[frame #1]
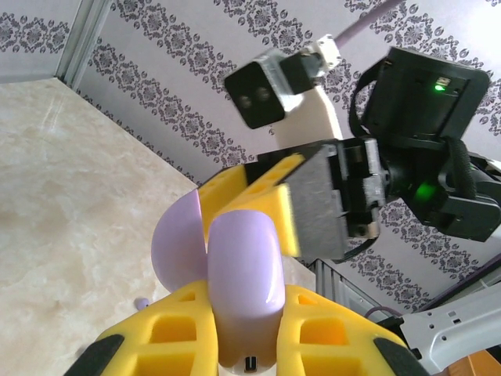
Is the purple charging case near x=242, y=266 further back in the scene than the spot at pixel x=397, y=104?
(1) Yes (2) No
(2) No
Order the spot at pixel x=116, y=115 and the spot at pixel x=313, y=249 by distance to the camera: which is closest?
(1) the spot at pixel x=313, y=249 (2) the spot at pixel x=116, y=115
(1) the spot at pixel x=313, y=249
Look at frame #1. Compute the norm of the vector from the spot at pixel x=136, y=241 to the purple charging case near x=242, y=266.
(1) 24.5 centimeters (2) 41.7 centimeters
(2) 41.7 centimeters
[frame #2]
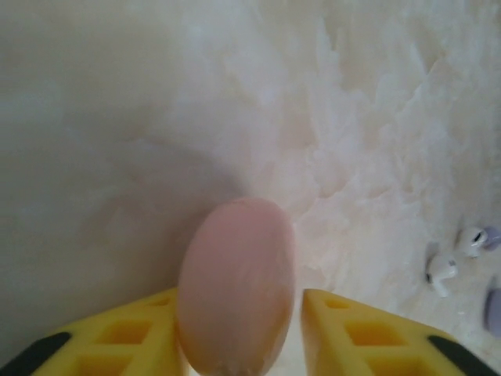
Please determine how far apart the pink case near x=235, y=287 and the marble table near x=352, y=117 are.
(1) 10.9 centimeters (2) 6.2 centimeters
(1) 10.9 centimeters
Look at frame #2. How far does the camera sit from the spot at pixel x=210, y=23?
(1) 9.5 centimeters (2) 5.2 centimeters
(1) 9.5 centimeters
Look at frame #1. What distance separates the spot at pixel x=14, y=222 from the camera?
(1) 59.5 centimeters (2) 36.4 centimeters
(2) 36.4 centimeters
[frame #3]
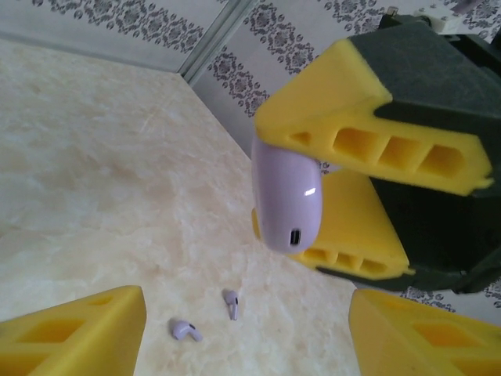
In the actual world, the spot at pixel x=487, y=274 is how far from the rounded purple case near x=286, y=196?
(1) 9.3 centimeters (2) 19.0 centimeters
(1) 9.3 centimeters
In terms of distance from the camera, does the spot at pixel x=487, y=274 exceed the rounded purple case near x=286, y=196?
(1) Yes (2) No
(1) Yes
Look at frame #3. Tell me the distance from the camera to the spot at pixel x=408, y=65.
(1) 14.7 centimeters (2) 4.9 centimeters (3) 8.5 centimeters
(3) 8.5 centimeters
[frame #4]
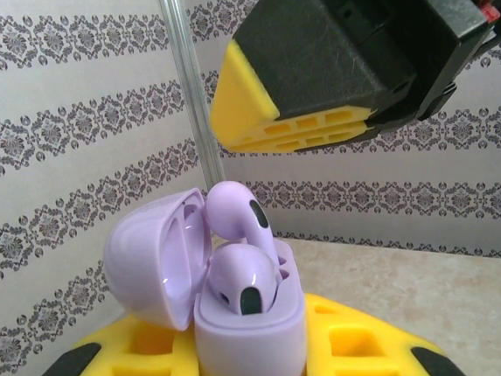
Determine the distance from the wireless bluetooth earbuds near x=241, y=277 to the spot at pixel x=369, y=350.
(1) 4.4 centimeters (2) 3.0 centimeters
(2) 3.0 centimeters
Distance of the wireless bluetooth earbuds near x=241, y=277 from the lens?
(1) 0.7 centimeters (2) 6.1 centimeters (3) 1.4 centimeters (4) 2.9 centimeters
(2) 6.1 centimeters
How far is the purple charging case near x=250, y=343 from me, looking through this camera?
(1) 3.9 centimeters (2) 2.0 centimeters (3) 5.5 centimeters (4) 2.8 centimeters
(3) 5.5 centimeters
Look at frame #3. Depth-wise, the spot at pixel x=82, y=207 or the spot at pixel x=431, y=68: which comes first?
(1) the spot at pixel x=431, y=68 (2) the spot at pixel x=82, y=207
(1) the spot at pixel x=431, y=68
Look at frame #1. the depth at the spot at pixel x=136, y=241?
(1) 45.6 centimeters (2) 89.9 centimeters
(1) 45.6 centimeters
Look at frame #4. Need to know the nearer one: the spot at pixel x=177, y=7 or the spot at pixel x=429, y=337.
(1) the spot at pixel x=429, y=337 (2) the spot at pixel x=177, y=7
(1) the spot at pixel x=429, y=337
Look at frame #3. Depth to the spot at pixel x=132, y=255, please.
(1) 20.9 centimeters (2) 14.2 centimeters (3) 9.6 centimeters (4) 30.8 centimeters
(4) 30.8 centimeters
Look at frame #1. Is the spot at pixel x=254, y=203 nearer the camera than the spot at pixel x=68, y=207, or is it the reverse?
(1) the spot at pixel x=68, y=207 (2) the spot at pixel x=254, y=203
(2) the spot at pixel x=254, y=203
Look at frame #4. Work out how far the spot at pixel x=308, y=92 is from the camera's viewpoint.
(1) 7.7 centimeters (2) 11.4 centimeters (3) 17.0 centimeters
(2) 11.4 centimeters
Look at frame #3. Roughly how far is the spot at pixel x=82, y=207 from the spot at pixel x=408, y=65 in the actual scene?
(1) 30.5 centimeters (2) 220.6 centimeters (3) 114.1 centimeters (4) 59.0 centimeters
(1) 30.5 centimeters
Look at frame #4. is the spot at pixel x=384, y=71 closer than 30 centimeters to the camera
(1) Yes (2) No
(1) Yes
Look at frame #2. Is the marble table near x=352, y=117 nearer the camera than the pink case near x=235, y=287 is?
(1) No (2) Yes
(1) No
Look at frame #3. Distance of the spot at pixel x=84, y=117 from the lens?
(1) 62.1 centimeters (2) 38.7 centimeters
(2) 38.7 centimeters
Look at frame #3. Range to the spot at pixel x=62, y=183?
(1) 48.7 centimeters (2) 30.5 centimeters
(2) 30.5 centimeters
